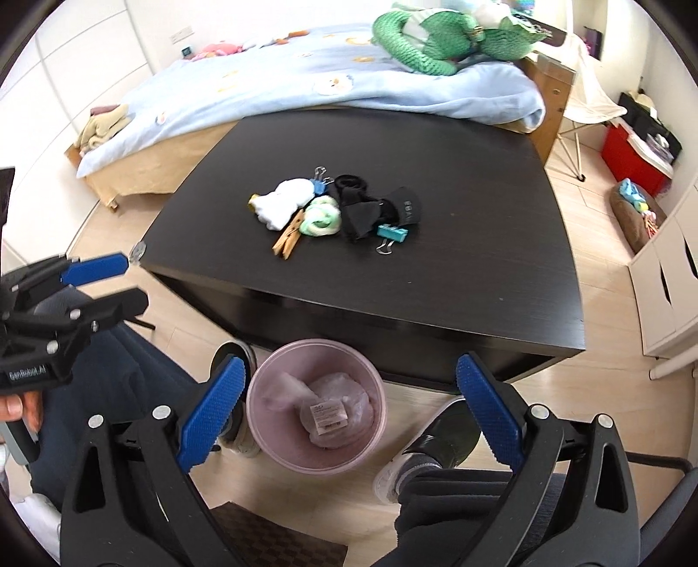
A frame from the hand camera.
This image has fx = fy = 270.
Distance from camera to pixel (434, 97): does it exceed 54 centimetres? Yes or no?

no

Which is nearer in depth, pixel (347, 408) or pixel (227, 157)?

pixel (227, 157)

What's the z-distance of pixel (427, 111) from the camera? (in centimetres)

39.4 centimetres

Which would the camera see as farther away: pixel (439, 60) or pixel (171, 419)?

pixel (439, 60)

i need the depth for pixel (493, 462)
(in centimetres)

43.0 centimetres

